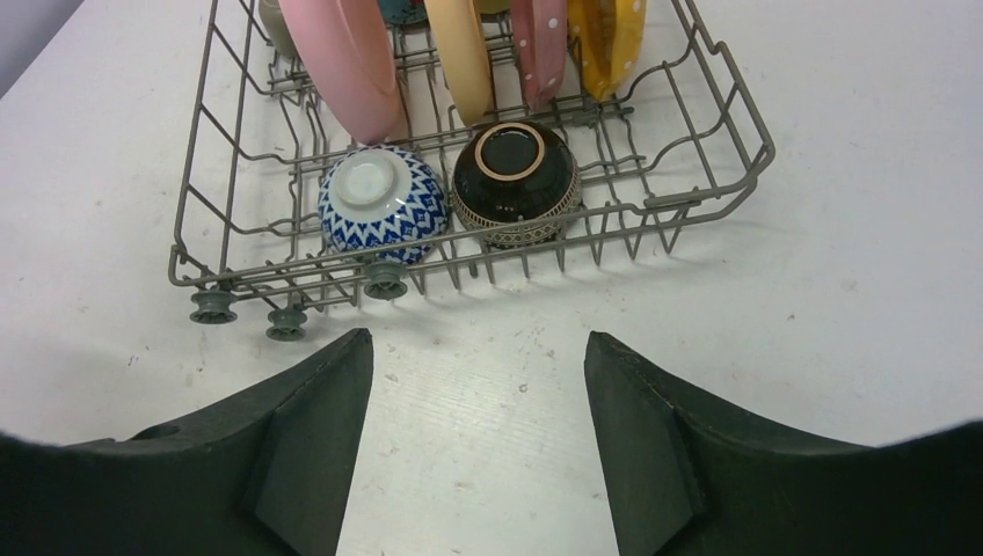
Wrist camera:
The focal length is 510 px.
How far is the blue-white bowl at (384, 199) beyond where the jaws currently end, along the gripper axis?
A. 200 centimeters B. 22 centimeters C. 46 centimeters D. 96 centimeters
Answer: B.
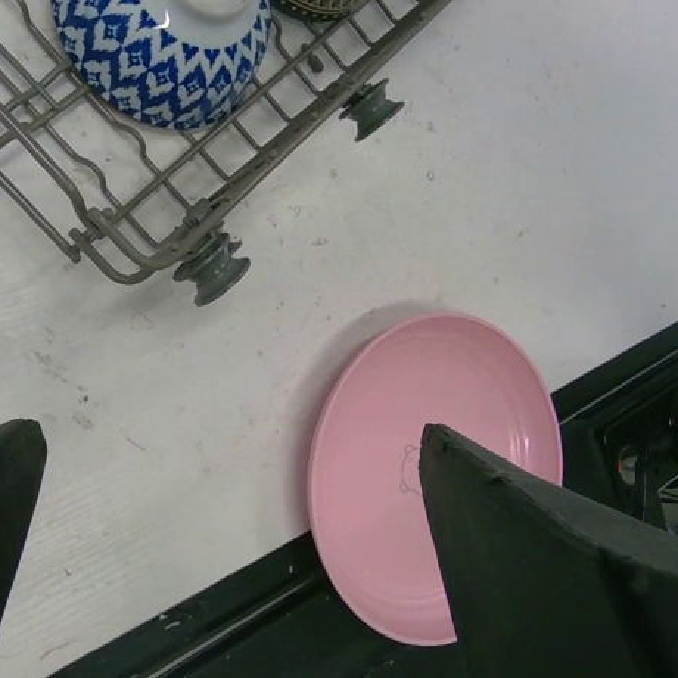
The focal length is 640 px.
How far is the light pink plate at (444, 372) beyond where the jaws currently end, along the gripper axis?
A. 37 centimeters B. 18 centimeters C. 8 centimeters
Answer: B.
